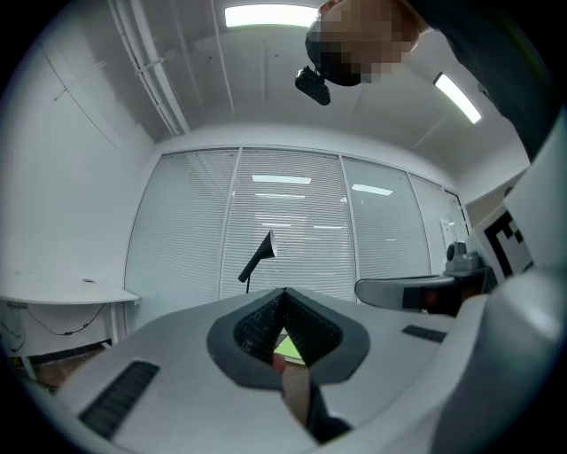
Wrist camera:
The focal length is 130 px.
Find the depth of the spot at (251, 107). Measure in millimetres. roughly 1485 millimetres
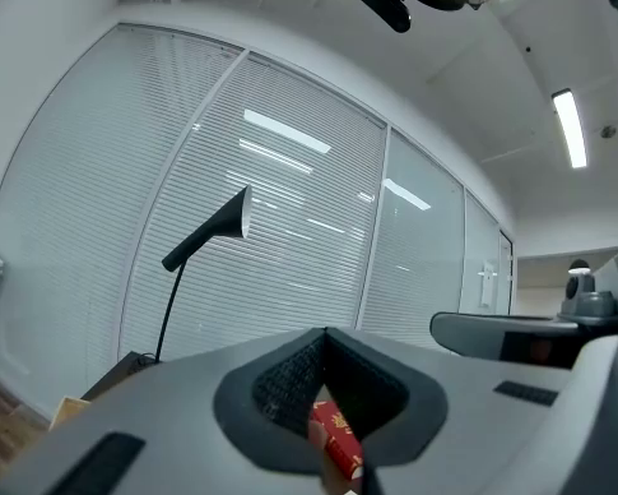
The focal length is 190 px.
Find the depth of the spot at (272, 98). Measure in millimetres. roughly 874 millimetres
